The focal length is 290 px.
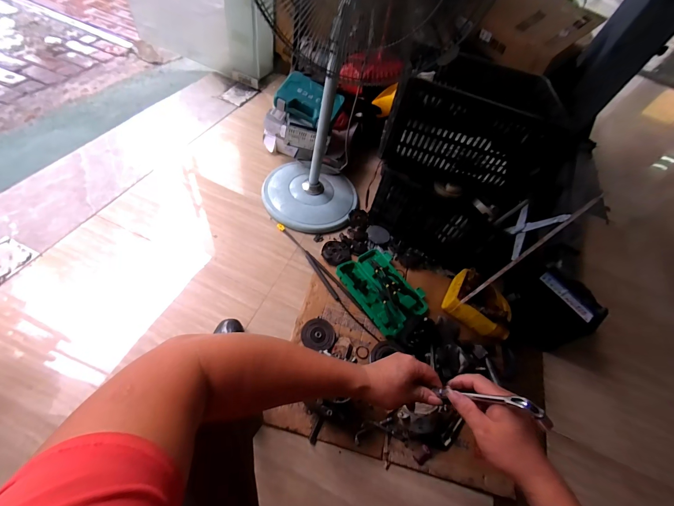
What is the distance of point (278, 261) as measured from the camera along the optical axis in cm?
106.3

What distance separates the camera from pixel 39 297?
2.808 ft

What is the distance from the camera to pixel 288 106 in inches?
44.61

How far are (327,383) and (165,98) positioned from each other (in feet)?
5.584

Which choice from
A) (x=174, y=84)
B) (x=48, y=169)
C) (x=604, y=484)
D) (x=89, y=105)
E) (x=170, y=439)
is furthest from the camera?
(x=174, y=84)

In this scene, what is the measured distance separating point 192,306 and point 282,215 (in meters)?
0.467

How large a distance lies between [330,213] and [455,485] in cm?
93.7

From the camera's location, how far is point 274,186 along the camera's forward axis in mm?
1223

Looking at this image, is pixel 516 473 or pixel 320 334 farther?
pixel 320 334

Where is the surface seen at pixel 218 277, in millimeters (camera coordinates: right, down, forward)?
(-398, 84, 980)

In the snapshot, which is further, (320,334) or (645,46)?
(645,46)

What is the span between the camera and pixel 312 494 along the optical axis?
2.335 ft

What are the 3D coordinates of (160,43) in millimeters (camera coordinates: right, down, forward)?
(-1222, -1451, 2018)

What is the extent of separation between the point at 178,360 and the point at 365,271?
0.826 meters

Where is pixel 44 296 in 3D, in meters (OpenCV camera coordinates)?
(-0.865, 0.128, 0.862)

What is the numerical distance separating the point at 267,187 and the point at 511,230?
0.919 meters

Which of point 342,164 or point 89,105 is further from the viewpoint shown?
point 89,105

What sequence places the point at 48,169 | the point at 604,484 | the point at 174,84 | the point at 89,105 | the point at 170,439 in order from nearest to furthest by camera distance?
the point at 170,439 < the point at 604,484 < the point at 48,169 < the point at 89,105 < the point at 174,84

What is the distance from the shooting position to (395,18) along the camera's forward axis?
4.750 ft

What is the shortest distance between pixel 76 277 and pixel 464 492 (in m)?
1.299

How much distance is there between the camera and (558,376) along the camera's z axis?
3.450ft

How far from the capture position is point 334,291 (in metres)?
1.006

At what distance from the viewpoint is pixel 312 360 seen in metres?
0.362
